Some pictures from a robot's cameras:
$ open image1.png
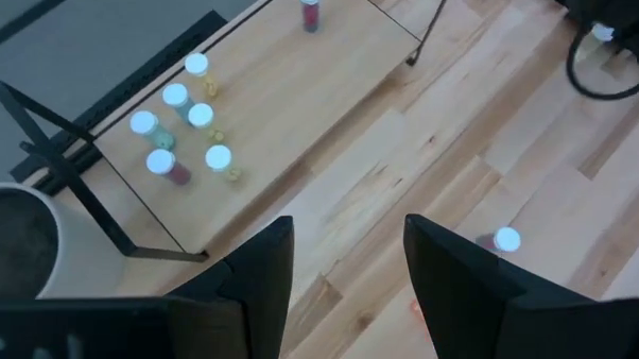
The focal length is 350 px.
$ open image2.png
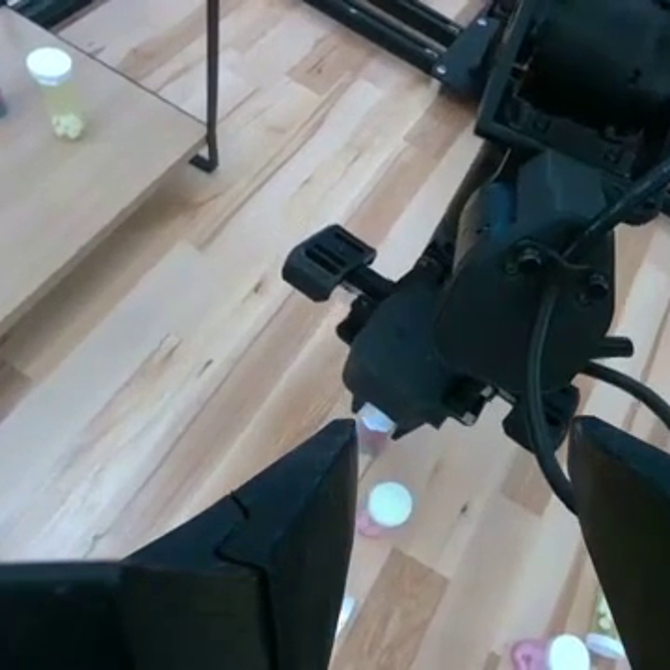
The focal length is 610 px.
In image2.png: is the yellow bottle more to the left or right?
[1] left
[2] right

[1] left

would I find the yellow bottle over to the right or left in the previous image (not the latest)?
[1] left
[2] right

[1] left

